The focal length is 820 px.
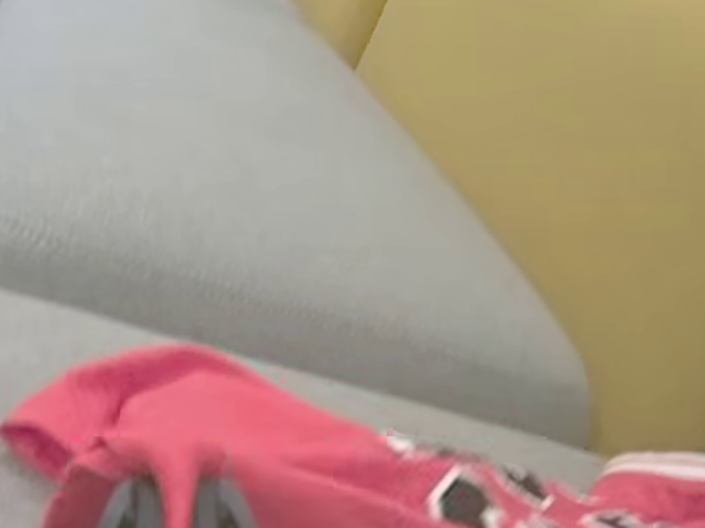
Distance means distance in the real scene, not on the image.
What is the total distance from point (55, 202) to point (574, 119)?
61.1 centimetres

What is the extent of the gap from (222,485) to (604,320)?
2.446 feet

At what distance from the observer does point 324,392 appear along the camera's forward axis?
0.42 metres

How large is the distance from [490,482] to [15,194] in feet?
1.29

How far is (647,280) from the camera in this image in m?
0.78

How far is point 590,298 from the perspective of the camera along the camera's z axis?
0.83 m

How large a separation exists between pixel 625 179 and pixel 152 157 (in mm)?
461

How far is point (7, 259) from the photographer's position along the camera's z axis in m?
0.51

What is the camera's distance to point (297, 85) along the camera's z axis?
103.2cm

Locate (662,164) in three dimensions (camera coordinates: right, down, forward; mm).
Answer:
(269, -83, 828)

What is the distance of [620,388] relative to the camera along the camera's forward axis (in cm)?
75.4

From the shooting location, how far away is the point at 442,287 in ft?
2.24

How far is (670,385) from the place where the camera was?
72.0 cm

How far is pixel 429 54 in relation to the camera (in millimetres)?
1348

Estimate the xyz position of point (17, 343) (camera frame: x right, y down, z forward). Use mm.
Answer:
(-139, 31, 324)

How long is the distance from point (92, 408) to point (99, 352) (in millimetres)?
90

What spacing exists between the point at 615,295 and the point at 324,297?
0.32 metres

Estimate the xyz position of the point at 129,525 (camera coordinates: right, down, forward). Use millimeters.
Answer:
(-25, 30, 88)
